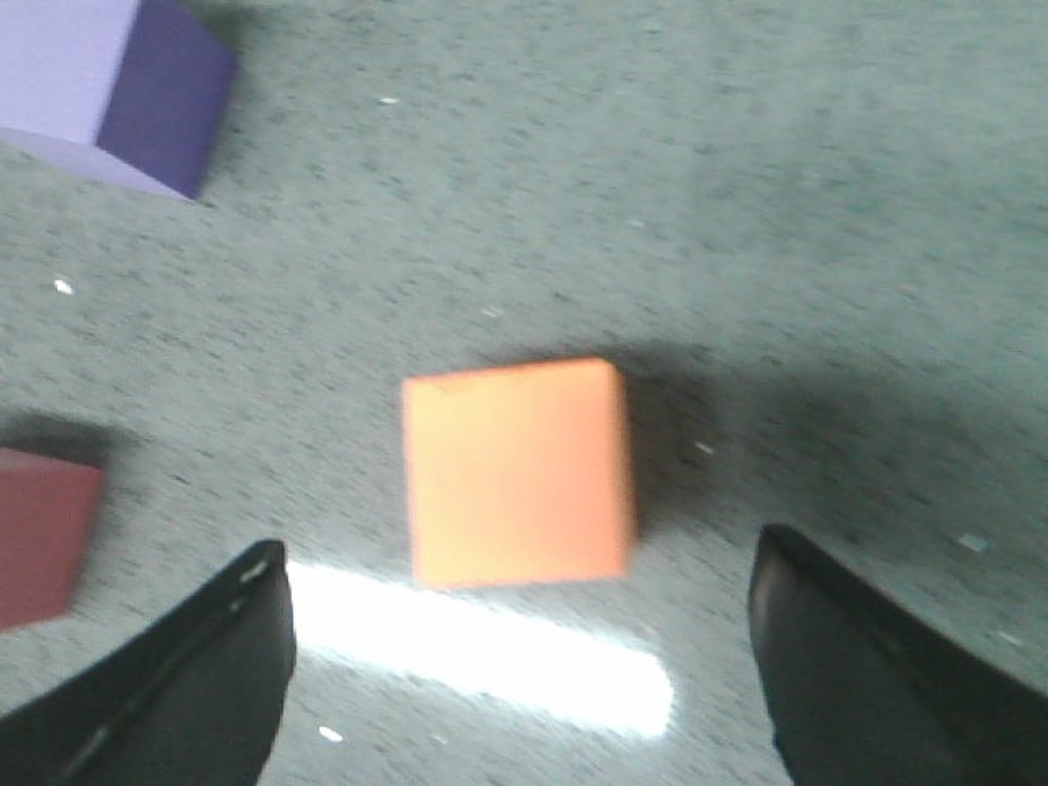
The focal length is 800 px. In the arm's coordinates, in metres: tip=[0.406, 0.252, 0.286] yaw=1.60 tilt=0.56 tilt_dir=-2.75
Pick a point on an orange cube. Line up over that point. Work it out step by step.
Orange cube: pixel (518, 449)
Going straight down, the gripper lands at: (623, 552)
Offset right in the image ≈ -0.028 m
Offset up in the image ≈ 0.029 m
Image right, in the arm's axes = (cos(yaw), sin(yaw)) = (cos(1.60), sin(1.60)) = (-0.029, 1.000)
Image up, in the arm's axes = (-sin(yaw), cos(yaw)) = (-1.000, -0.029)
Move = offset right * image right + offset up * image up = -0.028 * (-0.029, 1.000) + 0.029 * (-1.000, -0.029) = (-0.028, -0.029) m
Target = tip + move = (0.406, 0.252) + (-0.028, -0.029) = (0.378, 0.223) m
Length of the move = sqrt((-0.028)^2 + (-0.029)^2) = 0.040 m
Already lined up (within 0.02 m)? 0.040 >= 0.02, so no
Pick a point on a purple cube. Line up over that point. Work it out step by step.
Purple cube: pixel (115, 85)
Going straight down, the gripper lands at: (623, 552)
Offset right in the image ≈ -0.159 m
Offset up in the image ≈ 0.151 m
Image right, in the arm's axes = (cos(yaw), sin(yaw)) = (cos(1.60), sin(1.60)) = (-0.029, 1.000)
Image up, in the arm's axes = (-sin(yaw), cos(yaw)) = (-1.000, -0.029)
Move = offset right * image right + offset up * image up = -0.159 * (-0.029, 1.000) + 0.151 * (-1.000, -0.029) = (-0.146, -0.163) m
Target = tip + move = (0.406, 0.252) + (-0.146, -0.163) = (0.260, 0.089) m
Length of the move = sqrt((-0.146)^2 + (-0.163)^2) = 0.219 m
Already lined up (within 0.02 m)? 0.219 >= 0.02, so no
